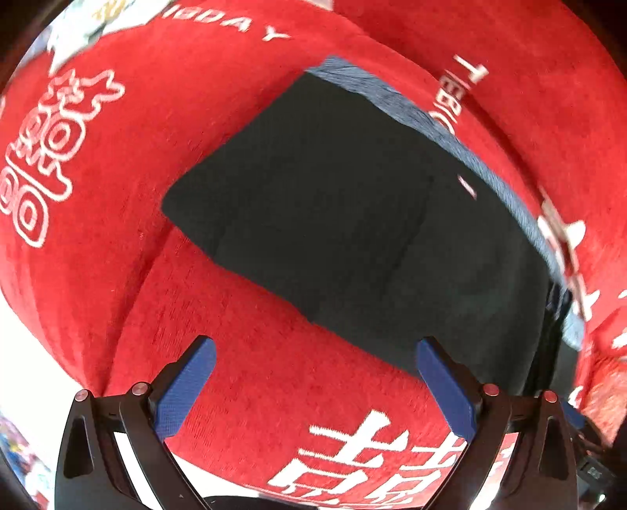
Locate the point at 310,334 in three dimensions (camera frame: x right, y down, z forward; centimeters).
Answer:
(-0.2, 5.0, 16.7)

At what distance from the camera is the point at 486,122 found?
7.92 inches

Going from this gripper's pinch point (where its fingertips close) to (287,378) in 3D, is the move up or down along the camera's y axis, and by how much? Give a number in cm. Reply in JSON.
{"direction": "down", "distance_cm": 5.0}

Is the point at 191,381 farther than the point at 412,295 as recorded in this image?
No

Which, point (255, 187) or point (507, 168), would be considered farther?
point (507, 168)

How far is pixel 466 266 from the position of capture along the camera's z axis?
176 mm

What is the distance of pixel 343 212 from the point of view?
0.541 feet

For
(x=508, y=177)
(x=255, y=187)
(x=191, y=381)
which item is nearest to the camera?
(x=191, y=381)

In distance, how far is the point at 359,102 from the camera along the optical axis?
18.0cm

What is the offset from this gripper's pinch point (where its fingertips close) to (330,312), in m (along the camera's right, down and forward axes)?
(0.012, -0.003, 0.030)

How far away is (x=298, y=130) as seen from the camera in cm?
16.6

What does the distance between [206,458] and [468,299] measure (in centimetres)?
28.2

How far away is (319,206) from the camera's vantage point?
0.536 feet

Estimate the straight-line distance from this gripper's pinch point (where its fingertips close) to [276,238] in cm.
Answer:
6.4

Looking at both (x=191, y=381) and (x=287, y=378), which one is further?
(x=287, y=378)

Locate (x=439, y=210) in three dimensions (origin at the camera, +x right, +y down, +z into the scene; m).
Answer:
(0.104, -0.045, 0.177)

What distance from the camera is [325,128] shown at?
0.561ft

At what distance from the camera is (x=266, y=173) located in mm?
160

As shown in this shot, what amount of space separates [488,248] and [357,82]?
0.202 m

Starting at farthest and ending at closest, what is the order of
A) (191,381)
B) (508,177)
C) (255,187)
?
(508,177) > (255,187) > (191,381)

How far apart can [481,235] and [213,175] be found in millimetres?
231

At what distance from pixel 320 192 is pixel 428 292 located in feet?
0.364

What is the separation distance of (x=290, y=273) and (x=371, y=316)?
0.208 ft

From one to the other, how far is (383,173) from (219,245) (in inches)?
5.25

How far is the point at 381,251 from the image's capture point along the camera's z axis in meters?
0.165

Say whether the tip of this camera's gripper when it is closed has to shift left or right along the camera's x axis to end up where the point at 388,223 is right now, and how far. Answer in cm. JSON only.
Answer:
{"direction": "right", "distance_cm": 5.5}

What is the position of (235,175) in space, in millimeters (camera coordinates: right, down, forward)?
(-55, -64, 155)
